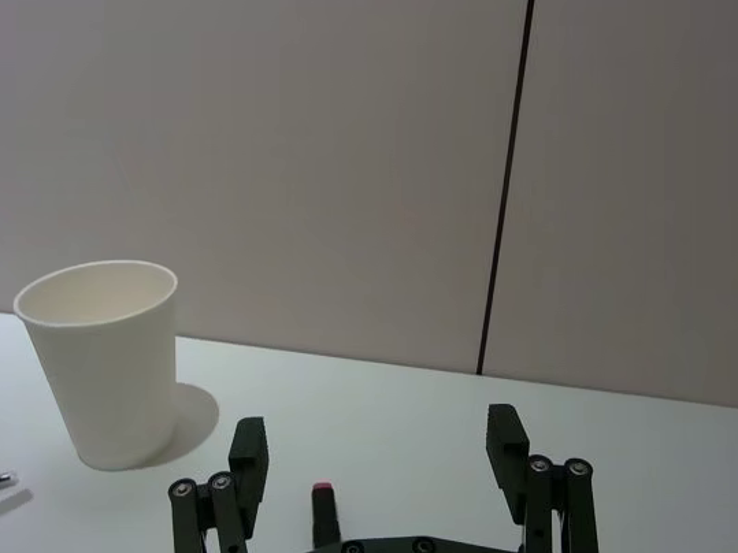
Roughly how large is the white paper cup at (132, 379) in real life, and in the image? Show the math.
Real size ≈ 13.2 cm
Opposite edges: (82, 264), (162, 447)
Size in the image = √((162 − 82)² + (447 − 264)²) = 200 px
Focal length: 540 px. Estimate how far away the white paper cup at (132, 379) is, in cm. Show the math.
Distance from the camera = focal length × real size ÷ size in the image = 540 × 13.2 ÷ 200 = 35.6 cm
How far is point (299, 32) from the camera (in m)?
0.37
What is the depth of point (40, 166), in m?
0.45
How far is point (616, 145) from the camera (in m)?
0.36
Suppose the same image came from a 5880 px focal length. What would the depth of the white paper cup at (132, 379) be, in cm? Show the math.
Distance from the camera = focal length × real size ÷ size in the image = 5880 × 13.2 ÷ 200 = 388.1 cm
